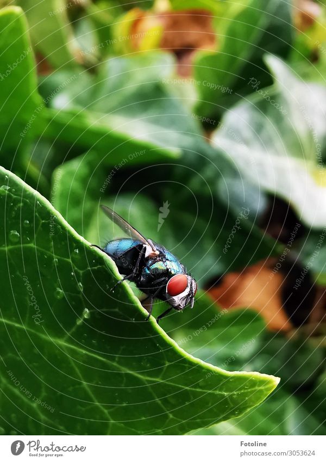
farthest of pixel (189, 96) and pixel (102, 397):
Pixel (189, 96)
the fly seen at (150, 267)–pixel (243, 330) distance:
0.018 m
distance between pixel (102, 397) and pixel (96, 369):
0.003 m
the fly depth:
0.057 m
